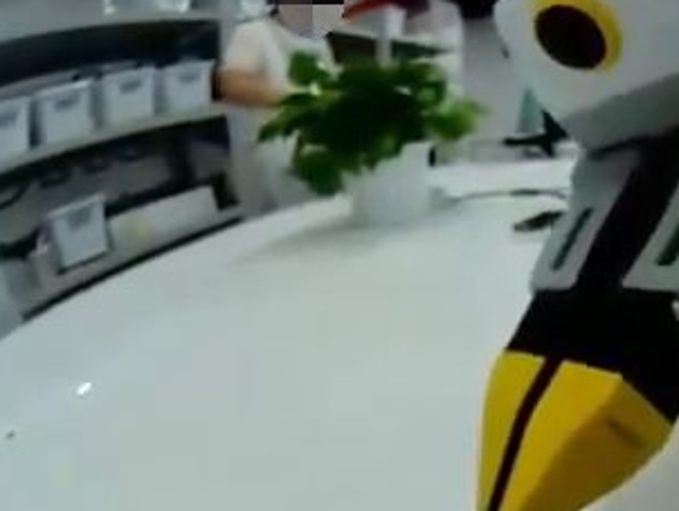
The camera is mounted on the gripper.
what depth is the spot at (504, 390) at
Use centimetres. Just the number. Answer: 11.8
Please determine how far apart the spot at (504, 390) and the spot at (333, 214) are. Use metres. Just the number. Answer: 0.919
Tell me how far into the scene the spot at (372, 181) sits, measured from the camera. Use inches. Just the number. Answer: 29.9
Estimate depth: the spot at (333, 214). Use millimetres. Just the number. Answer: 1027
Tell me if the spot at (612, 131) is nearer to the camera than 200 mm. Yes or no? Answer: Yes.
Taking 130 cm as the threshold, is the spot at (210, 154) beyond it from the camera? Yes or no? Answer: Yes.
